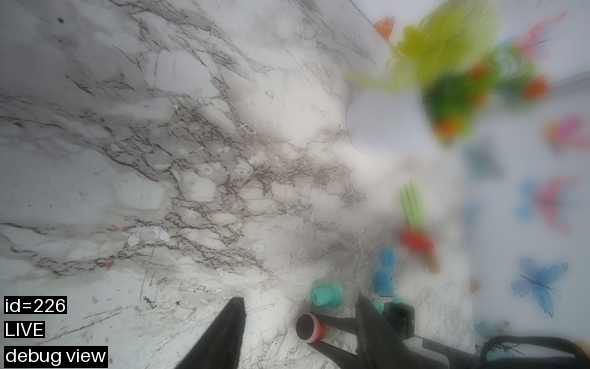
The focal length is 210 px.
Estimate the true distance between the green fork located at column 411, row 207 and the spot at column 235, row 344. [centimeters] approx. 43.9 cm
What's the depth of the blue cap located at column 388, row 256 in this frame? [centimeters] approx. 36.5 cm
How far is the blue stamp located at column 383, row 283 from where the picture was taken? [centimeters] approx. 32.9 cm
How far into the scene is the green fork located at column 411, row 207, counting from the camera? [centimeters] approx. 43.3 cm
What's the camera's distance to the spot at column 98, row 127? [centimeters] approx. 14.8 cm
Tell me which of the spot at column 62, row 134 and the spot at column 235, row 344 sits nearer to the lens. the spot at column 235, row 344
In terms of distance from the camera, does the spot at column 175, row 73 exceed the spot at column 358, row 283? no
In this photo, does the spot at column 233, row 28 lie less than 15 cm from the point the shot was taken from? no
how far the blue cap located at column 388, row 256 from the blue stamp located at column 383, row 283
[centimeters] approx. 5.1 cm
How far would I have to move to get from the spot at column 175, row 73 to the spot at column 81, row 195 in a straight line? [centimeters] approx. 11.5 cm
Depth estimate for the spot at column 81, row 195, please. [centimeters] approx. 14.0 cm
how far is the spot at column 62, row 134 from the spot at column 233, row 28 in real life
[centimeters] approx. 17.5 cm
